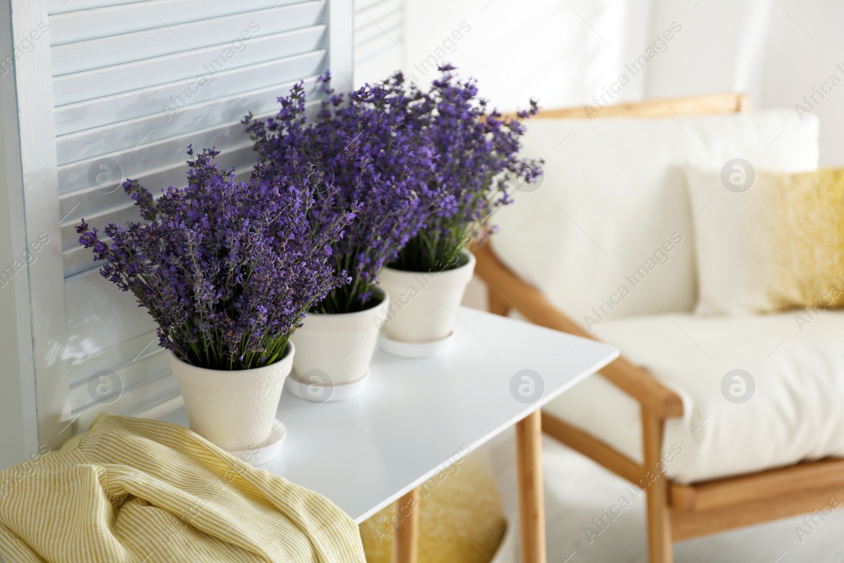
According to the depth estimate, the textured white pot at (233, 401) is 1.2 meters from the camera.
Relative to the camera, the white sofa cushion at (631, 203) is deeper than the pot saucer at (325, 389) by 0.7 meters.
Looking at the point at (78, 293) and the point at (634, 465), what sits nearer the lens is the point at (78, 293).
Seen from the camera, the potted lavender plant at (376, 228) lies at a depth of 1.4 meters.
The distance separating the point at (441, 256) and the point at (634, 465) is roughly 0.6 meters.
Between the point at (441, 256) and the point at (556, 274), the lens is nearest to the point at (441, 256).
